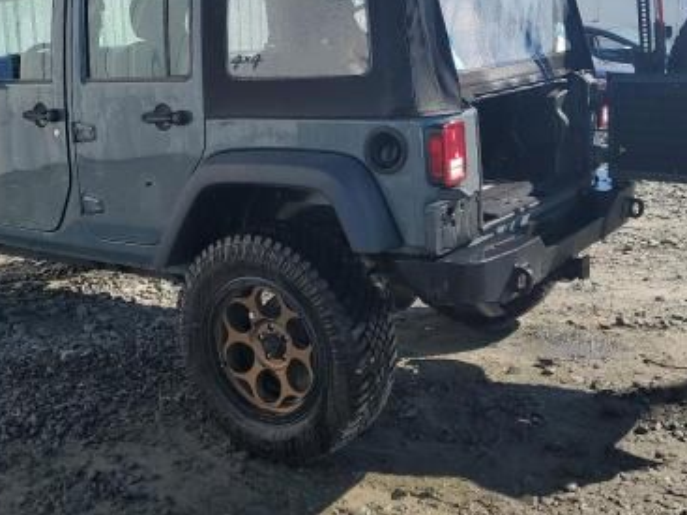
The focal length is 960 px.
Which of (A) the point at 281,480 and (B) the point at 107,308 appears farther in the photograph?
(B) the point at 107,308

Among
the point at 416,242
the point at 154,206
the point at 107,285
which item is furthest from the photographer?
the point at 107,285

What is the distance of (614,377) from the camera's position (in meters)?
4.57

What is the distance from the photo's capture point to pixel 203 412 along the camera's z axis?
13.8 ft

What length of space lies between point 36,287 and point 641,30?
159 inches

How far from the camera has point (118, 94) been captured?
13.5 ft

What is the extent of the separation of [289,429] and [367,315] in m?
0.55

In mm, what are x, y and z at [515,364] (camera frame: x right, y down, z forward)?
(843, 519, 4762)

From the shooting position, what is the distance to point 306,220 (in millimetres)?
3793

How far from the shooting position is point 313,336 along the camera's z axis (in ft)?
11.6

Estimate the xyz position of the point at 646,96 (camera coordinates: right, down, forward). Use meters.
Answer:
(1.35, -0.72, 4.26)

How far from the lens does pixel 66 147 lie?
4374 millimetres

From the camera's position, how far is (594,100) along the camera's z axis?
4.53m

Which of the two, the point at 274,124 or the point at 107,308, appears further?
the point at 107,308

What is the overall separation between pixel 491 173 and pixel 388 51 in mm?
1332

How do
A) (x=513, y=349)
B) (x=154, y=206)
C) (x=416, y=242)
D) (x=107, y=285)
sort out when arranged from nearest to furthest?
(x=416, y=242) < (x=154, y=206) < (x=513, y=349) < (x=107, y=285)

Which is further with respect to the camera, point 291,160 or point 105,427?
point 105,427

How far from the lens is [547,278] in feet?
14.1

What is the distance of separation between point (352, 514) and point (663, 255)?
382 cm

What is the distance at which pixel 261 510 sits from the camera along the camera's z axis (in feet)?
11.5

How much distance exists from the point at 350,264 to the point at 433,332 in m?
1.73

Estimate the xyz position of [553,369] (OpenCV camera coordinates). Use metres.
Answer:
(1.01, 0.54, 4.69)

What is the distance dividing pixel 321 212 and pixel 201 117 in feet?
2.06
